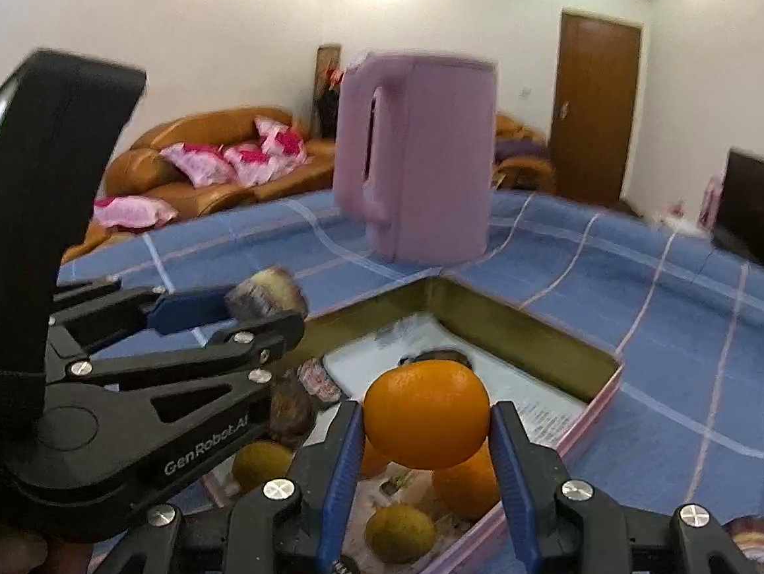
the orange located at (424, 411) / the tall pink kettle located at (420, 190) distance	306 mm
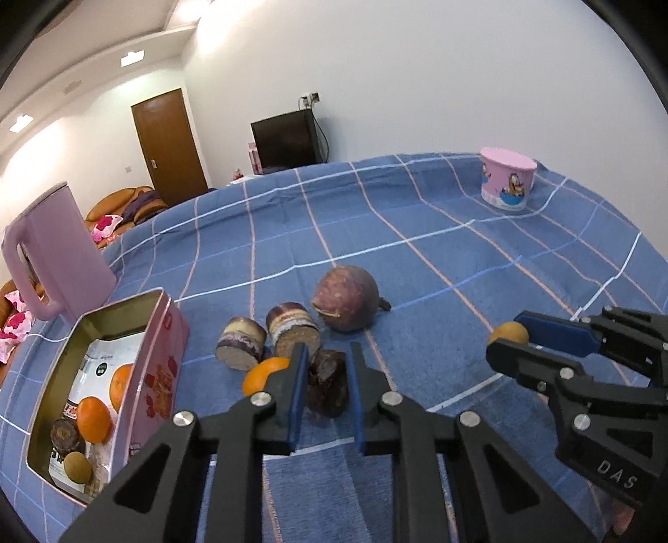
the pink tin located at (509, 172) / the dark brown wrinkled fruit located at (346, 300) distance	335 mm
